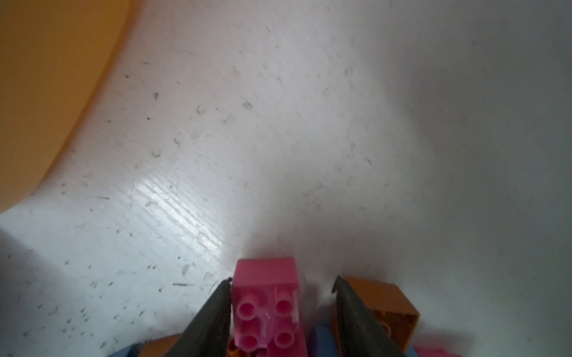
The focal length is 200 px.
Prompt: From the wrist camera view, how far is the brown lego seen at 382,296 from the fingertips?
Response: 5.1 cm.

